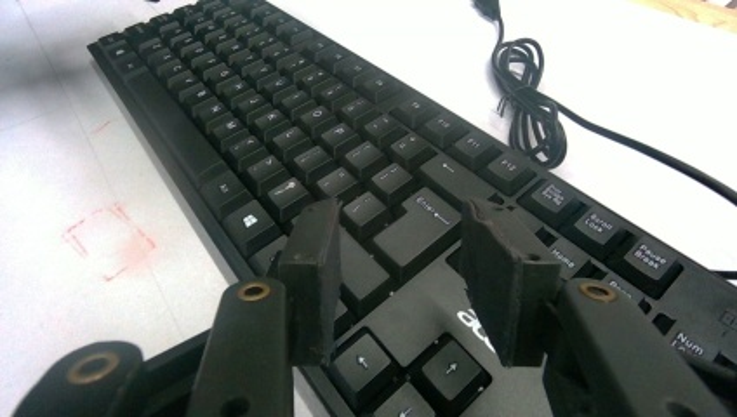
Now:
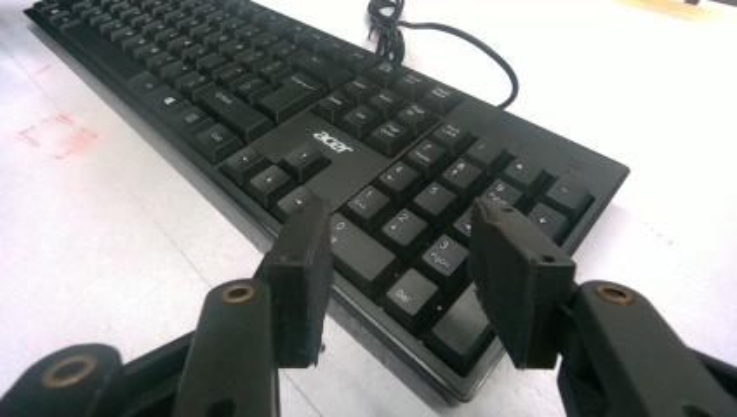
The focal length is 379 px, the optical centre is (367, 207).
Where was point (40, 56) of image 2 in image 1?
[100, 107]
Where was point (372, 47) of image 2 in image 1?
[503, 126]
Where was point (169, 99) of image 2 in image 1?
[250, 219]
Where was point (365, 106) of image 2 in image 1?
hidden
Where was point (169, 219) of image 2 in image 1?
out of view
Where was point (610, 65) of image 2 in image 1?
out of view
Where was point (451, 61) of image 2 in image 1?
[617, 158]
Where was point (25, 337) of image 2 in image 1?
out of view
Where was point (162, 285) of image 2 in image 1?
out of view
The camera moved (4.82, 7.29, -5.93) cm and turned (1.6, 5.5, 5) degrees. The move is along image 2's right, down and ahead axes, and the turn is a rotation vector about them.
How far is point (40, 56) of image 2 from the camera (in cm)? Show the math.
Same point in image 1: (100, 107)
Lens distortion: small
Corrected for the turn = (100, 107) rotated by (-1.6, -5.5, -5) degrees = (35, 138)
Disparity in y = 138 - 56 = 82 px
Pixels from centre = 138 - 207 = -69 px
Depth = (focal length · move down - pixels from centre · move ahead) / disparity = (379 · 7.29 - (-69) · (-5.93)) / 82 = (2762.91 - 409.17) / 82 = 2353.74 / 82 = 28.7 cm
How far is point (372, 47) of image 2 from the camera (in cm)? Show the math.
Same point in image 1: (503, 126)
Lens distortion: small
Corrected for the turn = (503, 126) rotated by (-1.6, -5.5, -5) degrees = (456, 130)
Disparity in x = 456 - 372 = 84 px
Pixels from centre = 456 - 367 = 89 px
Depth = (focal length · move right - pixels from centre · move ahead) / disparity = (379 · 4.82 - 89 · (-5.93)) / 84 = (1826.78 - (-527.77)) / 84 = 2354.55 / 84 = 28.0 cm
